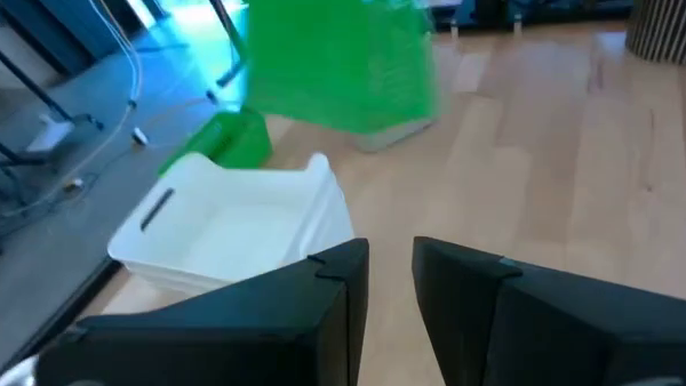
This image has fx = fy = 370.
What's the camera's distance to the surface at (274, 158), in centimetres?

approximately 61.4 cm

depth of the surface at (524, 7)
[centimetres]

approximately 69.3 cm

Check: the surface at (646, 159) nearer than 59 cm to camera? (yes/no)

yes

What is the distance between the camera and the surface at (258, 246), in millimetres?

approximately 448 mm

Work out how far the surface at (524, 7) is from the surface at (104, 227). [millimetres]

approximately 2141 mm

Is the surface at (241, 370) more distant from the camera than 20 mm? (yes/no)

yes

